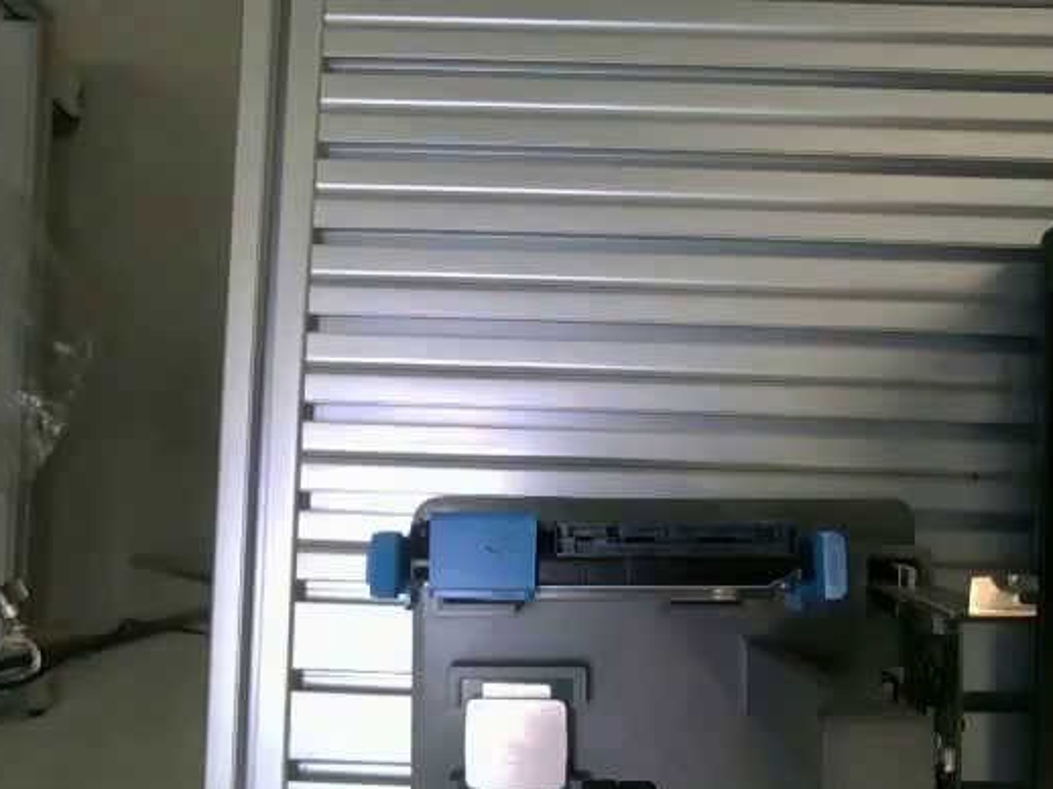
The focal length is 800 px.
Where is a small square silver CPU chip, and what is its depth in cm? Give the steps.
Position in the image: (513, 747)
Endpoints: (464, 750), (566, 750)
Span in the image = 566 - 464 = 102 px
Real span ≈ 4.1 cm
Depth = focal length × real span / span in the image = 800 × 4.1 / 102 = 32.2 cm
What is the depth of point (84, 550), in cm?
122.7
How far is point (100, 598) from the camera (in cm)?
122.2
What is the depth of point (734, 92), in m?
0.357
